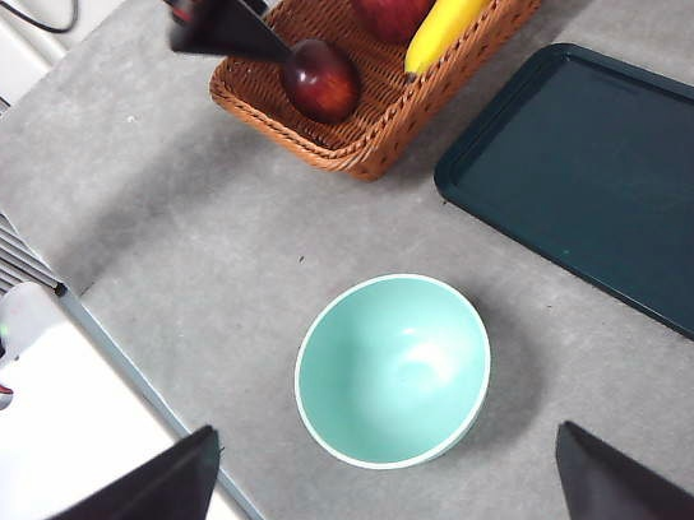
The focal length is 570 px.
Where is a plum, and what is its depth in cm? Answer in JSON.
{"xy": [323, 78], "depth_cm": 46.4}
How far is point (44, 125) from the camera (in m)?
0.67
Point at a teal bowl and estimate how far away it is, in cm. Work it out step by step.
Location: (393, 371)
Edge pixels: (295, 372), (489, 372)
Size in the image = 489 - 295 = 194 px
Actual size ~ 12.2 cm
Distance from the camera = focal length * actual size / size in the image = 570 * 12.2 / 194 = 35.8 cm
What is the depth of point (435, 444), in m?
0.34
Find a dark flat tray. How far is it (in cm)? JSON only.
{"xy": [632, 179], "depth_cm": 39.8}
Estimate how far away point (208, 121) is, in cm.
57.6
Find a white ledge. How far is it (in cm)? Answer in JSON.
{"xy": [83, 445], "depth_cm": 45.5}
